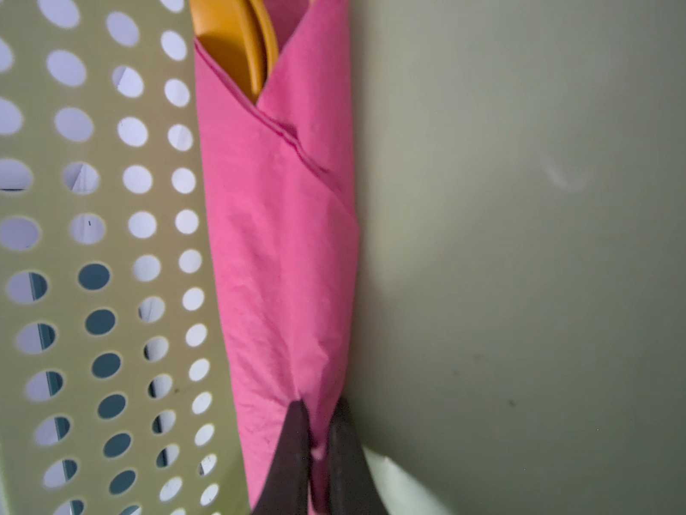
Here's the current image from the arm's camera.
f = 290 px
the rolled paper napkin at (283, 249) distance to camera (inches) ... 3.0
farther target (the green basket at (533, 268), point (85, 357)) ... point (85, 357)
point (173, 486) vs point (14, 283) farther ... point (173, 486)
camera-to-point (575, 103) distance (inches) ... 2.0
